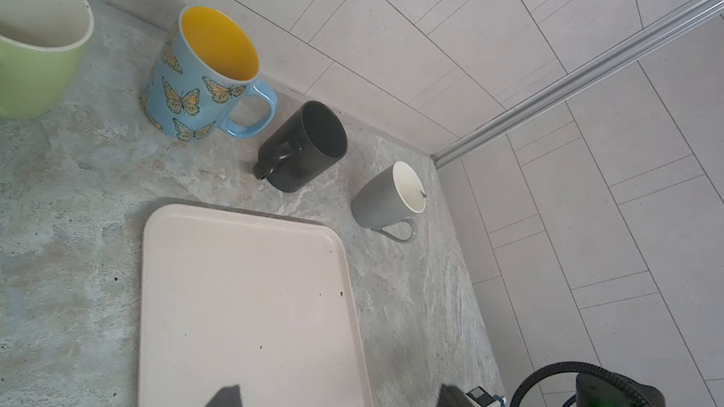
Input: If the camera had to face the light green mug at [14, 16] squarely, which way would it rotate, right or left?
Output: Left
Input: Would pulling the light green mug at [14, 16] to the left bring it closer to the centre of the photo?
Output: No
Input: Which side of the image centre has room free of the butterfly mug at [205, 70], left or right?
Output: Right
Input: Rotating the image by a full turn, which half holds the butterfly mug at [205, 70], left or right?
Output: Left
